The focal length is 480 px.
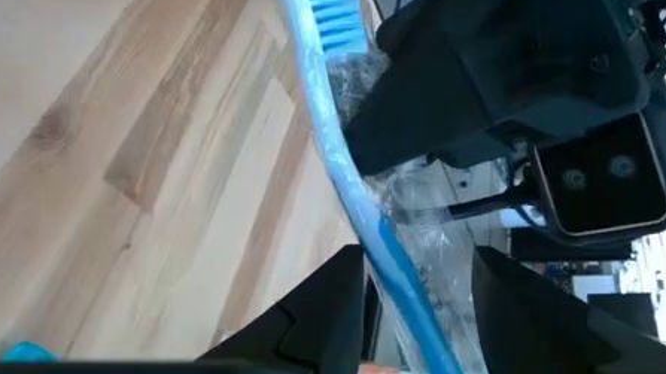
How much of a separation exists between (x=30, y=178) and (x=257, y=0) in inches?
10.00

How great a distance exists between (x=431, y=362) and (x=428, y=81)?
64mm

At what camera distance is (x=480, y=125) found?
0.377 ft

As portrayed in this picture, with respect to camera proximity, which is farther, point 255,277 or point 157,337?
point 255,277

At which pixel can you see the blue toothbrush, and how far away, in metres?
[331, 122], 0.105 metres

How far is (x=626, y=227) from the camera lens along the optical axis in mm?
162

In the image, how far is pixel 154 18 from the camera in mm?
324

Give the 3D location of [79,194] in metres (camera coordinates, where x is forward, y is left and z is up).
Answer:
(0.269, 0.134, -0.004)

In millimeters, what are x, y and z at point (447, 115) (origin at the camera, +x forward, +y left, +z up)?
(112, -27, 17)

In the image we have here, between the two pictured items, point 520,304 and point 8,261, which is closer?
point 520,304

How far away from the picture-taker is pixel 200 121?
0.35 metres

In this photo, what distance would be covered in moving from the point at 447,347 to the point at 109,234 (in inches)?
9.14

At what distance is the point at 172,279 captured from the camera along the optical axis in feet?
1.06

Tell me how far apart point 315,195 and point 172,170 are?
0.19 metres

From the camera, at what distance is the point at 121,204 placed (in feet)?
0.96

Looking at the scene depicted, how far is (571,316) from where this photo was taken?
69mm

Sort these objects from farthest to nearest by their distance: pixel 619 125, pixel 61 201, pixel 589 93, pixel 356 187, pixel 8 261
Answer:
pixel 61 201 > pixel 8 261 > pixel 619 125 > pixel 589 93 > pixel 356 187

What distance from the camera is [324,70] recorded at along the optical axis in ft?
0.36
